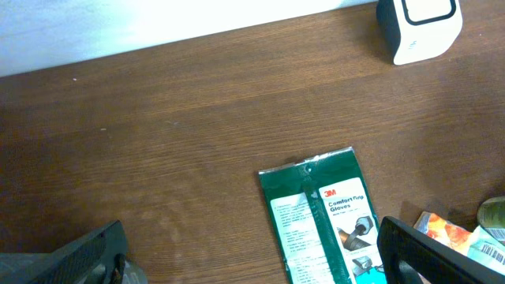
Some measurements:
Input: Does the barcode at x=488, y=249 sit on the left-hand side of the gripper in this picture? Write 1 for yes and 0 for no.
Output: 0
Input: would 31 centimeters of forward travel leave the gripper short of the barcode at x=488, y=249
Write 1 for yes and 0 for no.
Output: 0
